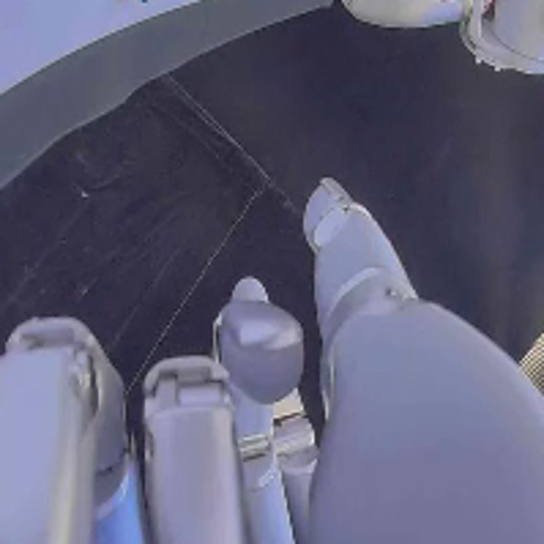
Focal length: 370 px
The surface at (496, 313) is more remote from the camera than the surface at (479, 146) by 21.4 cm.
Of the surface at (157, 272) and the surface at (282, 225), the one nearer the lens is the surface at (157, 272).
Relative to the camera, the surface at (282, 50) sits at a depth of 96.6 cm.
